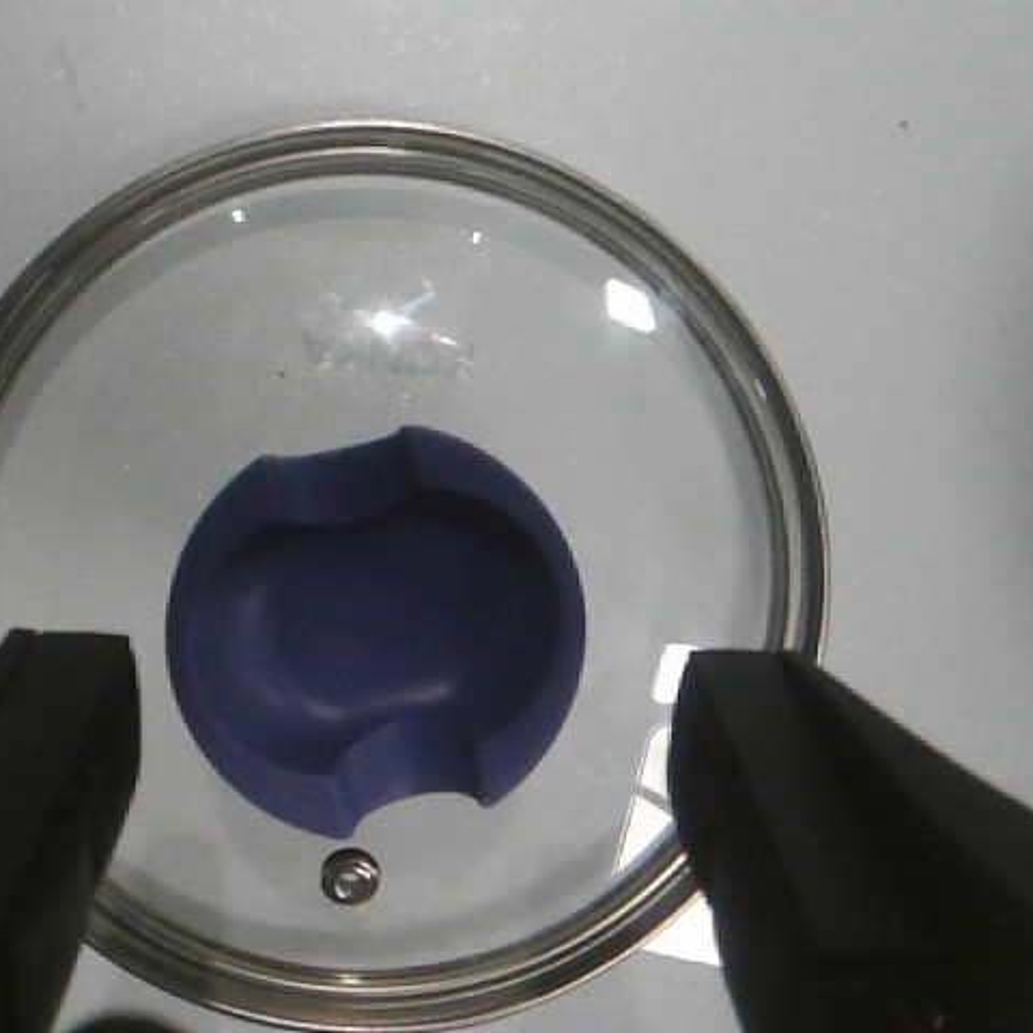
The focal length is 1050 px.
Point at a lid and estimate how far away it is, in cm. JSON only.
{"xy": [302, 291], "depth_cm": 20.8}
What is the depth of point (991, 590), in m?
0.21
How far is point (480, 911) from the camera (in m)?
0.21
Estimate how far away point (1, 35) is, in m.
0.21
